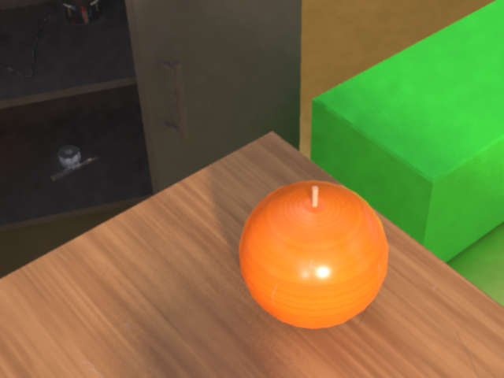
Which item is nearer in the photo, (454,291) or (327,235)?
(327,235)

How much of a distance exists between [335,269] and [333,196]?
0.035m

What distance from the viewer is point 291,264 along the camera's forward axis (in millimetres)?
368

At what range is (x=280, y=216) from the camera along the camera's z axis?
377mm

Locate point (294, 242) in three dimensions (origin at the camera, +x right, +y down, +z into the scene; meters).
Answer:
(0.018, 0.023, 0.369)

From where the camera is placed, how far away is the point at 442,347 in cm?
39.8

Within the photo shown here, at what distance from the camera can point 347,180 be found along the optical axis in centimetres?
141.6

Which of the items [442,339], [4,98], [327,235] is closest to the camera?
[327,235]

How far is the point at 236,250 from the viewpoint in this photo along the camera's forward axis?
445mm

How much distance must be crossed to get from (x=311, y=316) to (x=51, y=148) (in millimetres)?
1334

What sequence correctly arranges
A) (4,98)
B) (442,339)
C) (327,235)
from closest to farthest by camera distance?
(327,235), (442,339), (4,98)

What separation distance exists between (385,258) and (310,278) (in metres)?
0.041

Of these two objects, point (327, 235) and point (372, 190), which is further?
point (372, 190)

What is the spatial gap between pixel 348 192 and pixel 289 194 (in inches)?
1.08

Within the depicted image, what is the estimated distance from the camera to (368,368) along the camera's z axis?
1.284ft

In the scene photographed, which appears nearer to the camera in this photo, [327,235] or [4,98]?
[327,235]

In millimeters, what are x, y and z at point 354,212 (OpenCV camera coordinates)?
(45, 10, 380)

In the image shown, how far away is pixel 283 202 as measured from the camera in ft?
1.255

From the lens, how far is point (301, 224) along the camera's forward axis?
0.372 meters

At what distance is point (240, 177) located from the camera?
0.486 metres

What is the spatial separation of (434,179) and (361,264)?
0.897 m

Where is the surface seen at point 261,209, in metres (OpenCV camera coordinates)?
(0.004, 0.009, 0.389)

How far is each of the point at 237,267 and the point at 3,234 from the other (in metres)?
1.145
